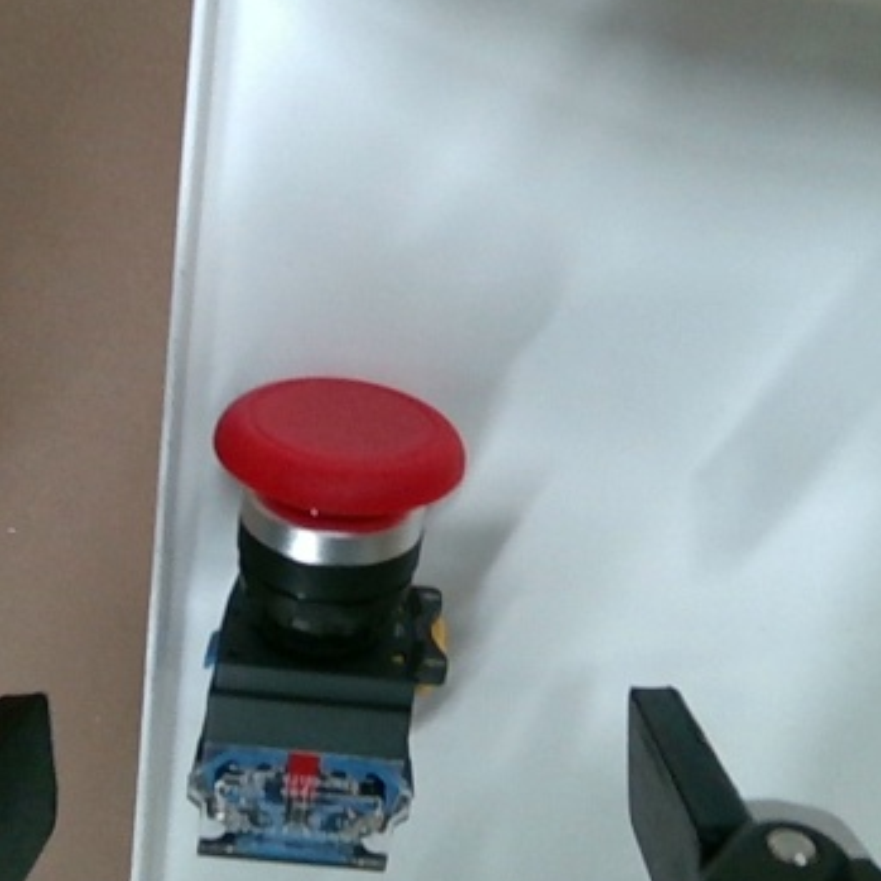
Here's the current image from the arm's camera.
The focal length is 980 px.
The red-capped button at (x=334, y=450) has a width of 5.4 centimeters.
The red-capped button at (x=334, y=450) is at a depth of 21.0 centimeters.
